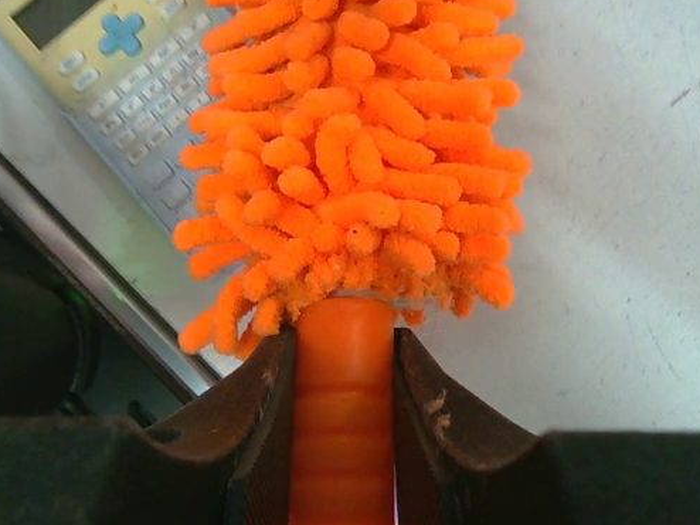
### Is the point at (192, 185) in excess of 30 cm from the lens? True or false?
False

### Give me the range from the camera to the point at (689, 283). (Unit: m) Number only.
0.221

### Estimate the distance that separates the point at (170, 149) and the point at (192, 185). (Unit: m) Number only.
0.018

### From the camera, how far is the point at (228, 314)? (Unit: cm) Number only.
12.9

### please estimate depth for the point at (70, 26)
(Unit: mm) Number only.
235

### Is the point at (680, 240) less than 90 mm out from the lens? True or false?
False

